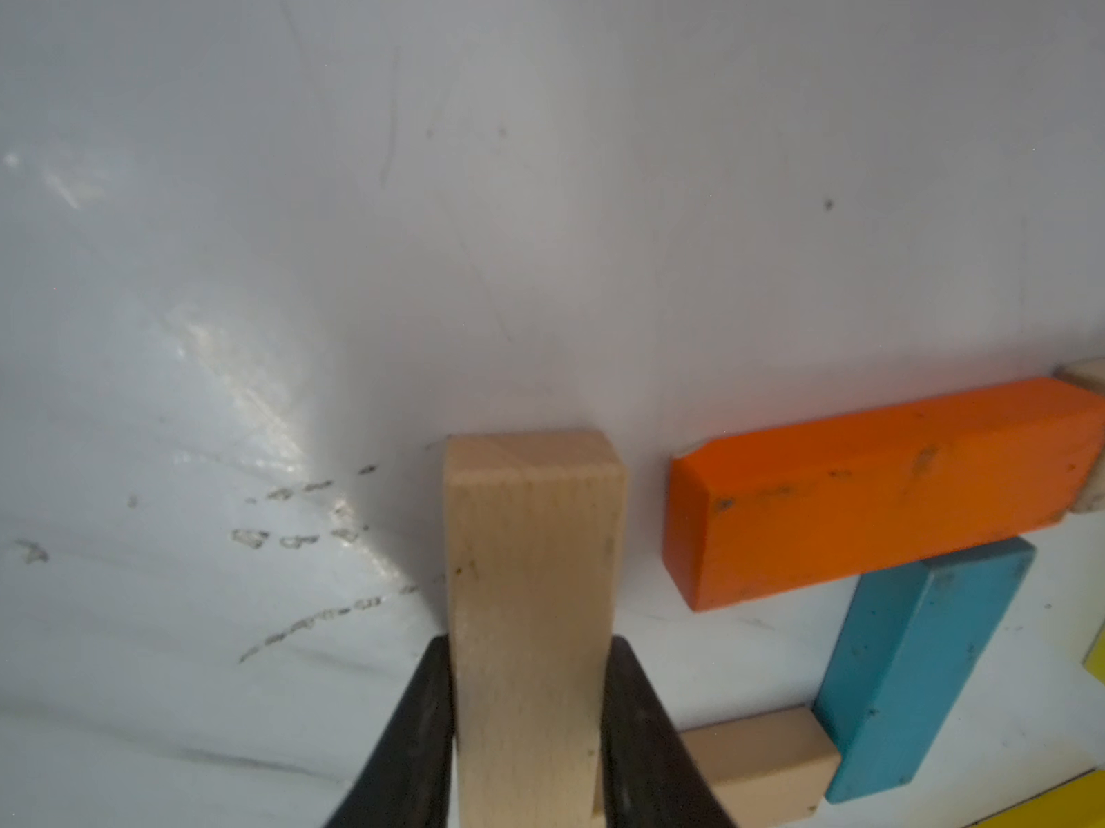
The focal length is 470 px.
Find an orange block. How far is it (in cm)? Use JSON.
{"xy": [845, 495], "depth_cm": 8.4}
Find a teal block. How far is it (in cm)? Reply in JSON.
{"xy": [928, 608], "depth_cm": 10.5}
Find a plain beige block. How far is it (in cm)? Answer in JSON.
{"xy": [766, 760], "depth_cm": 12.4}
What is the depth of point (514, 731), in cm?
8.4
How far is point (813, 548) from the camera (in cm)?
8.9
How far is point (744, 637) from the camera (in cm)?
12.0
